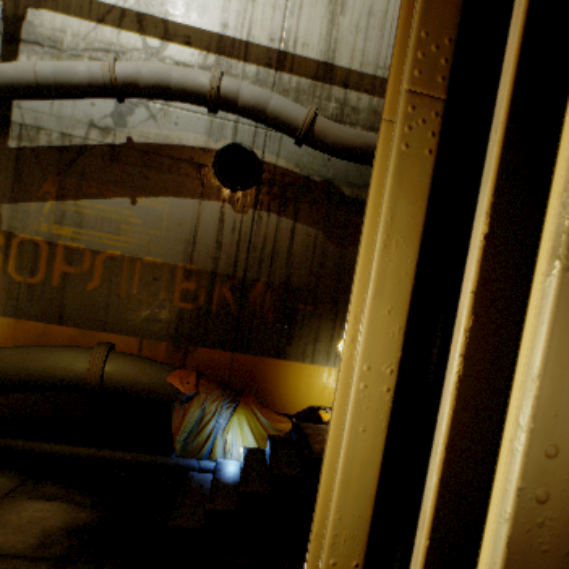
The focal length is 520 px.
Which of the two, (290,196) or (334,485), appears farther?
(290,196)

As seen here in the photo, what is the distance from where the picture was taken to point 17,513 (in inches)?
237

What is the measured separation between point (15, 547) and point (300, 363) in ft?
18.4

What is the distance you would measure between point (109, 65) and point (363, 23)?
4.60 m

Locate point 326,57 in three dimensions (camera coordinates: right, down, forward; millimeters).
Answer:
(846, -3984, 10159)

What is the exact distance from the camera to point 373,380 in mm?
2781

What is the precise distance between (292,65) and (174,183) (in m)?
3.01

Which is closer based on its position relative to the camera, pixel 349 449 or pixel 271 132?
pixel 349 449

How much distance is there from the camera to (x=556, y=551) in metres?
1.00

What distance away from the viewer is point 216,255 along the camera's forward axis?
981 centimetres

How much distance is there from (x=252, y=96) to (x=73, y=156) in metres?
3.30

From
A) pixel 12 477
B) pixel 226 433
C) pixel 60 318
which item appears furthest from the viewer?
pixel 60 318

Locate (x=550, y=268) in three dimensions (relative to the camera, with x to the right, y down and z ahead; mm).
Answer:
(572, -32, 1073)

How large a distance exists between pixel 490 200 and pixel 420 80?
5.39 feet

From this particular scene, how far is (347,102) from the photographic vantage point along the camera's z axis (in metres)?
10.1

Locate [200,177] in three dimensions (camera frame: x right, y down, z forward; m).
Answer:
(-1.42, -1.79, 9.88)

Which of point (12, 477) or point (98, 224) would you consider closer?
point (12, 477)

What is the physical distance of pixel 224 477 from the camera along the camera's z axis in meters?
6.80

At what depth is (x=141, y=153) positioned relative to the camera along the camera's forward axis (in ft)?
32.3

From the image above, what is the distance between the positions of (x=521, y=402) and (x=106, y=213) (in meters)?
9.47

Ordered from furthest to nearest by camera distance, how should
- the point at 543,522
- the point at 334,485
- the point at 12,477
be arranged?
1. the point at 12,477
2. the point at 334,485
3. the point at 543,522

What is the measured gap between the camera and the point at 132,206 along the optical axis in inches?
385

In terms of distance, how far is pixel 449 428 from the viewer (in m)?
1.43
